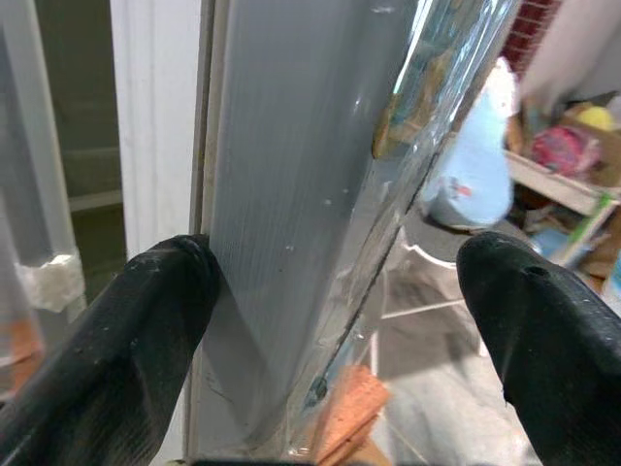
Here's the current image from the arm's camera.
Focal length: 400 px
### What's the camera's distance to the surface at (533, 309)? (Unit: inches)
Estimated at 2.9in.

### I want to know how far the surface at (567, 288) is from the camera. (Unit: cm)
I'd say 7.0cm.

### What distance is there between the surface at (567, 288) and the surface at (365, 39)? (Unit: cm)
Just about 5.7cm.

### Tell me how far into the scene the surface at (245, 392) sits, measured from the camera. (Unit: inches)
It's about 4.4in away.

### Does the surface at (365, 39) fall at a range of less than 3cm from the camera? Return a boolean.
false

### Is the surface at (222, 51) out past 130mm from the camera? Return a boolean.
false

